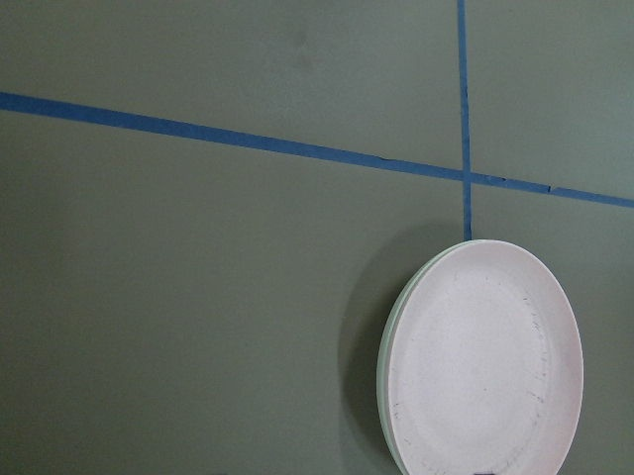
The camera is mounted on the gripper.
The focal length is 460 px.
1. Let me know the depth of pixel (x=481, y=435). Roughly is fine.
roughly 0.40 metres
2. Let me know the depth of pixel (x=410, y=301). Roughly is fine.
roughly 0.35 metres
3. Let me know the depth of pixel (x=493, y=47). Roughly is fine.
roughly 0.47 metres
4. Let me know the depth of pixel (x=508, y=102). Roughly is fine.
roughly 0.47 metres
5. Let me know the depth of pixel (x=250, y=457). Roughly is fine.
roughly 0.31 metres
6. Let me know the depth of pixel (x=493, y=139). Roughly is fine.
roughly 0.46 metres
